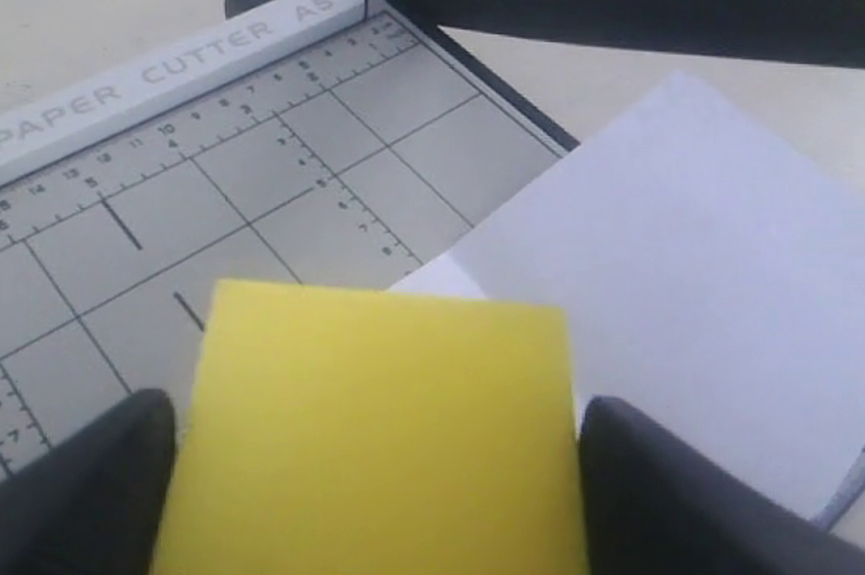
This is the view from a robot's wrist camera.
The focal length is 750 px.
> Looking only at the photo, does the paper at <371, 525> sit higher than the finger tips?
No.
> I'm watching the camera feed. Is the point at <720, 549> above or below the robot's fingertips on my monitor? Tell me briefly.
The point at <720, 549> appears below the robot's fingertips in the photo.
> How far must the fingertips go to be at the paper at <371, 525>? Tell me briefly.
The paper at <371, 525> is located 1.8cm from the end effector's fingertips.
